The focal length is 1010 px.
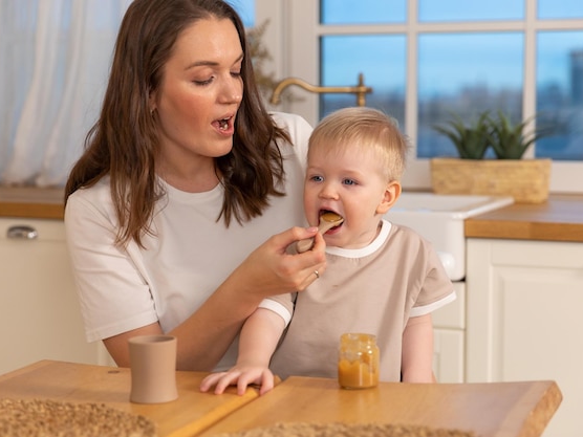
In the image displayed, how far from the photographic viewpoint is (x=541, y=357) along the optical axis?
2.37 metres

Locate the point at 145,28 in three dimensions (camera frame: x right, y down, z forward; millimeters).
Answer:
(-261, -338, 1791)

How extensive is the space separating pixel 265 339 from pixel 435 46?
5.78 ft

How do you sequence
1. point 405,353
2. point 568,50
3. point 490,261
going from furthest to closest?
point 568,50 → point 490,261 → point 405,353

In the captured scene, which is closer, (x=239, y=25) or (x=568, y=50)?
(x=239, y=25)

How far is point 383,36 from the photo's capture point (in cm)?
319

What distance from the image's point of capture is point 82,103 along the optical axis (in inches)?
123

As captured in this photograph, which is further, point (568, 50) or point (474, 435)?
point (568, 50)

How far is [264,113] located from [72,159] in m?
1.43

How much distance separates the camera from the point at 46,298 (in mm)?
2732

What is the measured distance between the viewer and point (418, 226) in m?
2.43

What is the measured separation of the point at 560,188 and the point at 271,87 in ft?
3.06

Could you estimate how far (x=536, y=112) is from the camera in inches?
120

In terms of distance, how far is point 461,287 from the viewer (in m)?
2.40

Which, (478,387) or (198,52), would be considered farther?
(198,52)

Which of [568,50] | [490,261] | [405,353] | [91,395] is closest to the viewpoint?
[91,395]

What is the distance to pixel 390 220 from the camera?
8.06ft

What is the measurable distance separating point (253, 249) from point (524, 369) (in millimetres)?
839

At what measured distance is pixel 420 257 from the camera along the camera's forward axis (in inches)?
68.3

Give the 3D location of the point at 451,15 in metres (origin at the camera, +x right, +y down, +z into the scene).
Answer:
(0.49, -0.63, 3.12)

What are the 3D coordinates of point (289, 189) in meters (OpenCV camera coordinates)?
(0.00, -0.06, 1.93)

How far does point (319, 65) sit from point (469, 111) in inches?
19.9

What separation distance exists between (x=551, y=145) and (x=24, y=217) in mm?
1558
